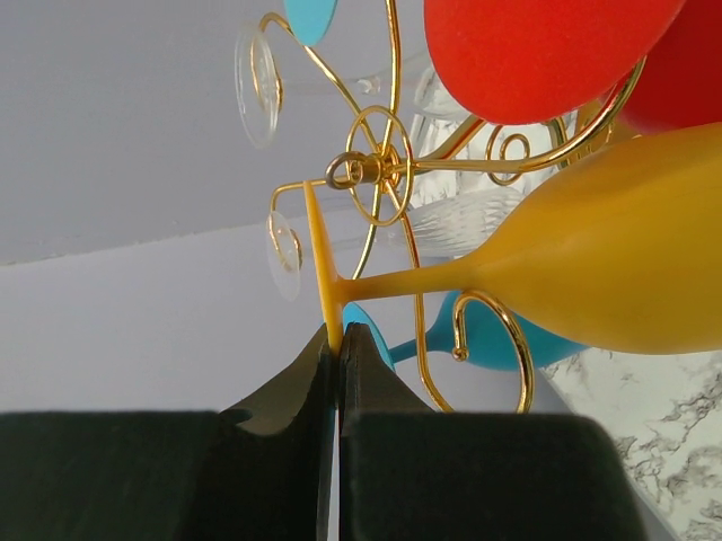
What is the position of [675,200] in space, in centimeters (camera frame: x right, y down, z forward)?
(8.8, -2.2, 12.4)

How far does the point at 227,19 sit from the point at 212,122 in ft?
0.400

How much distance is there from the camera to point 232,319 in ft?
1.858

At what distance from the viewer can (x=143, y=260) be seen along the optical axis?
60.2 centimetres

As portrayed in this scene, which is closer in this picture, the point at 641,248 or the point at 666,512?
the point at 641,248

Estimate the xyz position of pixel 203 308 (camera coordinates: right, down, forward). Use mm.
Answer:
(-208, 41, 569)

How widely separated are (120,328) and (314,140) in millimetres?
362

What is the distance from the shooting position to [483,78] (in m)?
0.123

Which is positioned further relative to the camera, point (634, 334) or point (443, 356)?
point (443, 356)

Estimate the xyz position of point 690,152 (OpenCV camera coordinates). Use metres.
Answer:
(0.095, -0.036, 0.127)

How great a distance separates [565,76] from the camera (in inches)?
4.07

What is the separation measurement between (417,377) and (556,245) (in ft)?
1.451

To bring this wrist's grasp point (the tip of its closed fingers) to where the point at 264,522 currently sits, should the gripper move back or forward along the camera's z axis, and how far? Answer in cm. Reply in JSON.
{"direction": "back", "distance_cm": 10.2}

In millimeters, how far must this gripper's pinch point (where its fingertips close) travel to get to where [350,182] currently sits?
87

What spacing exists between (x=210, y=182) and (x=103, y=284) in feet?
0.633

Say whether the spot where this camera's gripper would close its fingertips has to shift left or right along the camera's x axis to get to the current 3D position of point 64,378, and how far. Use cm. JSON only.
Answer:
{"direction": "left", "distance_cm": 31.5}

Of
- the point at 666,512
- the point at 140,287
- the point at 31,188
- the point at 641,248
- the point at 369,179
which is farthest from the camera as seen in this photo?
the point at 140,287

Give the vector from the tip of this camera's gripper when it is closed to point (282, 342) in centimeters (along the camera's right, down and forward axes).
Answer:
(-9.7, 6.4, 40.9)

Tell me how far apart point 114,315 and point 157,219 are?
0.488 feet

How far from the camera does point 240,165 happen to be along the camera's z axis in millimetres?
617

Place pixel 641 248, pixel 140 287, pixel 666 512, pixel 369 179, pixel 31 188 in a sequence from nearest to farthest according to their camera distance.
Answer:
pixel 641 248 → pixel 369 179 → pixel 666 512 → pixel 31 188 → pixel 140 287

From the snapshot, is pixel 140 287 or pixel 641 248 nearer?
pixel 641 248

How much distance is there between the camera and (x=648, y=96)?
161mm

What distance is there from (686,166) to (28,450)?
15.5cm

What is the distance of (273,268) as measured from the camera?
316 millimetres

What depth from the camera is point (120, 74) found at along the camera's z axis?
1.536ft

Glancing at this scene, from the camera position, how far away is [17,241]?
0.537 m
